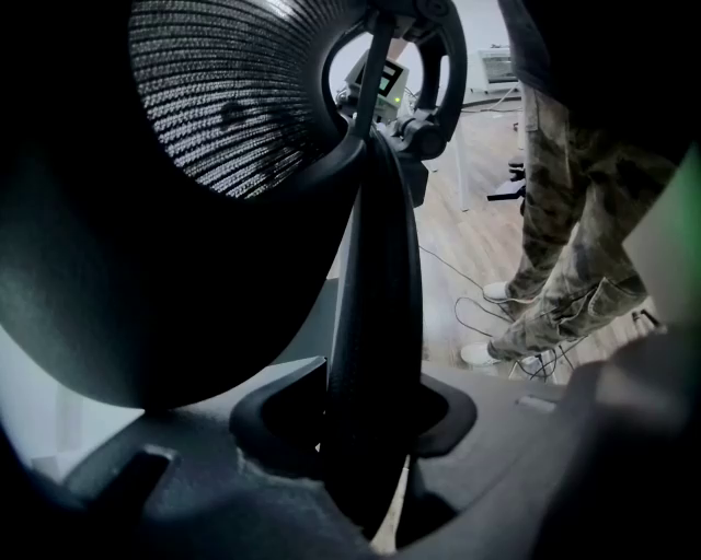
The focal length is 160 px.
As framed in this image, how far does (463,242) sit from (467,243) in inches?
0.92

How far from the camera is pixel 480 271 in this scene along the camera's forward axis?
0.844 metres

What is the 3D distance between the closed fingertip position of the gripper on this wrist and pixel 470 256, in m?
1.117

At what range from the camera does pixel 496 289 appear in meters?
0.737

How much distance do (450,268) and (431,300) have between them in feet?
0.814

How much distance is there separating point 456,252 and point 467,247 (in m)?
0.081

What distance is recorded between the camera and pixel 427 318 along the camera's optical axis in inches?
34.62

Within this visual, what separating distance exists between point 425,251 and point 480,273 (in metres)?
0.395

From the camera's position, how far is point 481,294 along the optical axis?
78.8cm

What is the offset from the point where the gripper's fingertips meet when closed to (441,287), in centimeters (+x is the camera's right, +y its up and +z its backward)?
(54.0, -0.1, -81.7)

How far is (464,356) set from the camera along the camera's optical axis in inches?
26.31

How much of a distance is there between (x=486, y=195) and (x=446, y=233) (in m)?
0.548

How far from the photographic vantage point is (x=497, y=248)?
2.755 feet

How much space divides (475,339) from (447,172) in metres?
1.599

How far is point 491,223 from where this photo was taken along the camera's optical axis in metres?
0.931

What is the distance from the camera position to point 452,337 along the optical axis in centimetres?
76.5

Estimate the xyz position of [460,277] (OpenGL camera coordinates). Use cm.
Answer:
(65.9, 0.5, -89.3)

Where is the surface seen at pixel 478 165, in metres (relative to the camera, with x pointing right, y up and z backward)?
(1.267, 1.130, -1.220)

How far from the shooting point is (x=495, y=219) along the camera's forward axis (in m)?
0.923

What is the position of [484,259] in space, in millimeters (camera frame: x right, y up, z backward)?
(825, 114, -859)
